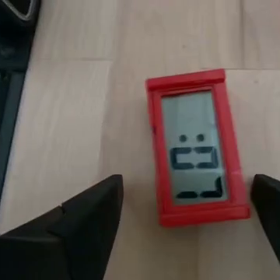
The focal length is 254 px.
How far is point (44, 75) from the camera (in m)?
0.136
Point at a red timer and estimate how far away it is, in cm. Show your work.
Location: (195, 146)
Opposite edges: (187, 74), (205, 222)
Size in the image = √((205 - 187)² + (222 - 74)²) = 149 px
Actual size ≈ 6.2 cm
Distance from the camera = focal length × actual size / size in the image = 254 × 6.2 / 149 = 10.6 cm
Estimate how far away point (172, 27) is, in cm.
13.6
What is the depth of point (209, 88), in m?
0.110
